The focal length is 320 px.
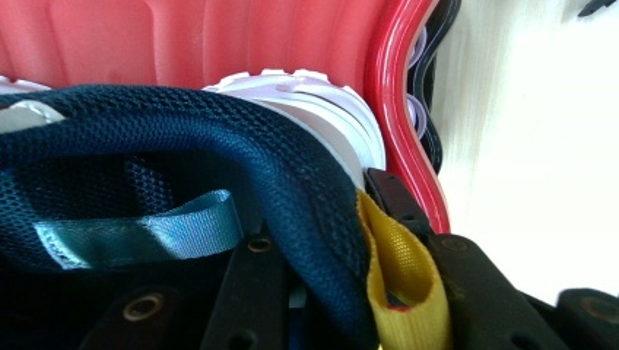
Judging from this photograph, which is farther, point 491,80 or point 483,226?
point 483,226

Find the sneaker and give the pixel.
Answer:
(221,146)

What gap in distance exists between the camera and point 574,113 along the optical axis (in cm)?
37.5

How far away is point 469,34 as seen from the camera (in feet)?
1.280

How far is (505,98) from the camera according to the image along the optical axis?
395 mm

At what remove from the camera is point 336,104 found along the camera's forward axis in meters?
0.133

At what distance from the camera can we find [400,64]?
142mm

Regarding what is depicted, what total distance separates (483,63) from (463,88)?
36 millimetres

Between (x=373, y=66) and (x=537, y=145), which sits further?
(x=537, y=145)

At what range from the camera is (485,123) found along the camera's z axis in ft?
1.344

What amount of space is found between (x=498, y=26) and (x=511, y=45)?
2.8cm

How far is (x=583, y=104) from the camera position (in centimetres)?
37.0

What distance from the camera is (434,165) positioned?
34.2 cm

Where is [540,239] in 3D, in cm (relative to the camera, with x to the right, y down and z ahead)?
(31.2, 8.7, 42.5)

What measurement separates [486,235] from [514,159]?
0.370 ft

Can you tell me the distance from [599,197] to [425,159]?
38.4 cm

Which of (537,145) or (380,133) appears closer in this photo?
(380,133)

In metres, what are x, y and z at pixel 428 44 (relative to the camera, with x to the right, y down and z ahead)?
(0.117, -0.129, 0.310)
